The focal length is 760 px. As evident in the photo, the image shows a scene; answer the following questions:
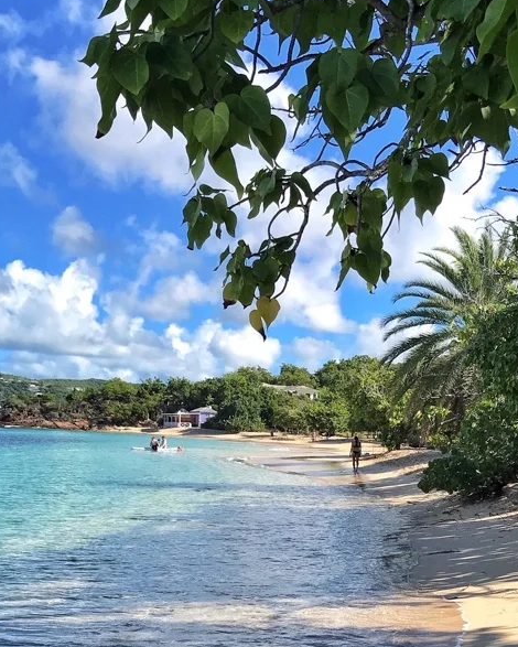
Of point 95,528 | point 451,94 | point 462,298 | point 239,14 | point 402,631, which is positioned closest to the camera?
point 239,14

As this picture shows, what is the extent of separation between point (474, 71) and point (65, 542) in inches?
603

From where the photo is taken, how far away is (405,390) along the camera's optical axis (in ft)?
94.2

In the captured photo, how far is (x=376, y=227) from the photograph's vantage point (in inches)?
98.0

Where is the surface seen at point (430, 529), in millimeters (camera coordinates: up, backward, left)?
(-4182, -15041, -3477)

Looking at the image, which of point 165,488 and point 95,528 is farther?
point 165,488

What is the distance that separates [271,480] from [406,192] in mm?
33942

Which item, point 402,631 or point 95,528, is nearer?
point 402,631

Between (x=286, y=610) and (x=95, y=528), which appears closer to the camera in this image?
(x=286, y=610)

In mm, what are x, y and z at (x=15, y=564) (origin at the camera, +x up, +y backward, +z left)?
(-4135, -12967, 4149)

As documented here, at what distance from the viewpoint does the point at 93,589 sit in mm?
10455

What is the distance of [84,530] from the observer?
17.6m

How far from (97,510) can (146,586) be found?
1223 cm

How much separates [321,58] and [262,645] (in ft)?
21.5

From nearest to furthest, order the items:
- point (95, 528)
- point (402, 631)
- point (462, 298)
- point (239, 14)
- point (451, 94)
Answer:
point (239, 14)
point (451, 94)
point (402, 631)
point (95, 528)
point (462, 298)

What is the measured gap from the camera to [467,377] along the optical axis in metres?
26.3

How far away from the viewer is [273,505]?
896 inches

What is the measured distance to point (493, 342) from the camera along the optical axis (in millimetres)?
15321

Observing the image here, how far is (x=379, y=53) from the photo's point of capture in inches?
105

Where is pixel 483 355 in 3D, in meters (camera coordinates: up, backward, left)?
(-0.67, -15.52, -4.64)

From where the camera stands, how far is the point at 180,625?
8039mm

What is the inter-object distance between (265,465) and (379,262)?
4604cm

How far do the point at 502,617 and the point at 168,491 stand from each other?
75.9 ft
